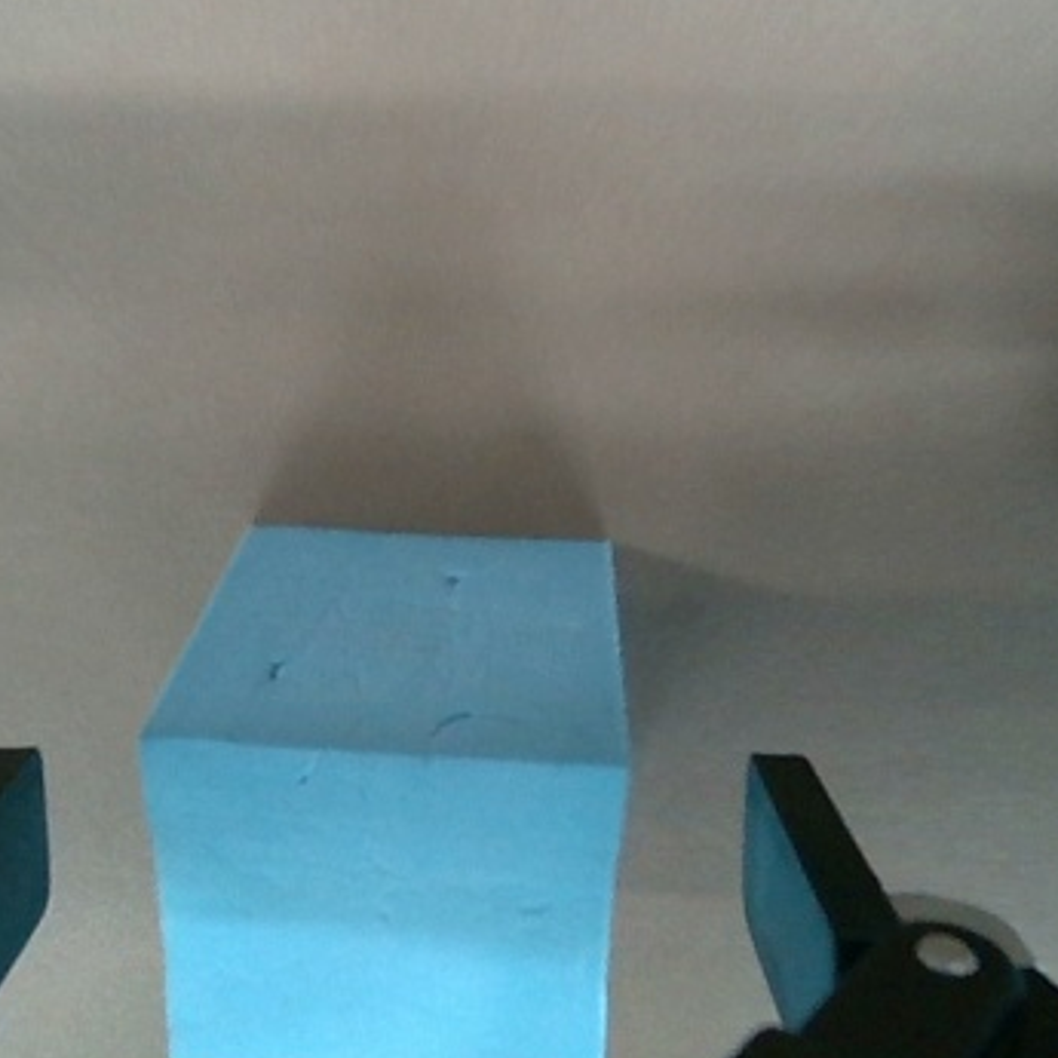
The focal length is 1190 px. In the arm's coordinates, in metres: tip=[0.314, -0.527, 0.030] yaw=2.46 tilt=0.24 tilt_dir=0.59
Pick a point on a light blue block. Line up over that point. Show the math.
Light blue block: at (387, 832)
Going straight down, the gripper lands at: (395, 821)
Gap right in the picture ≈ 0.002 m
Gap up in the picture ≈ 0.012 m
Picture right, in the arm's axes = (cos(yaw), sin(yaw)) = (cos(2.46), sin(2.46)) = (-0.777, 0.630)
Picture up, in the arm's axes = (-sin(yaw), cos(yaw)) = (-0.630, -0.777)
Move = gap right · picture right + gap up · picture up = 0.002 · (-0.777, 0.630) + 0.012 · (-0.630, -0.777) = (-0.009, -0.008) m
Goal = tip + move = (0.314, -0.527) + (-0.009, -0.008) = (0.305, -0.535) m
Distance to move = √((-0.009)² + (-0.008)²) = 0.012 m
Lined up before moving (within 0.02 m)? 0.012 < 0.02, so yes
